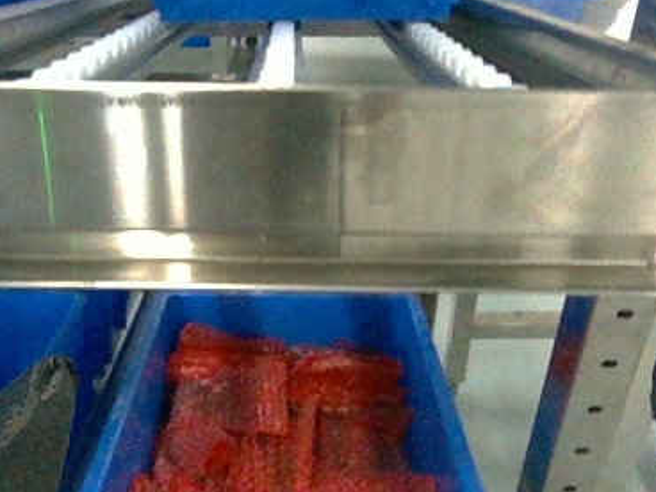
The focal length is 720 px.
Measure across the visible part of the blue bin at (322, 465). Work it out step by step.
Real size: about 34.3 cm
Endpoints: (91, 465), (473, 465)
Size in pixels = 473 - 91 = 382 px
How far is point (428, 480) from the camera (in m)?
0.733
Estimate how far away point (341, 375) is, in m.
0.893
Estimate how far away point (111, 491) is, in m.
0.644
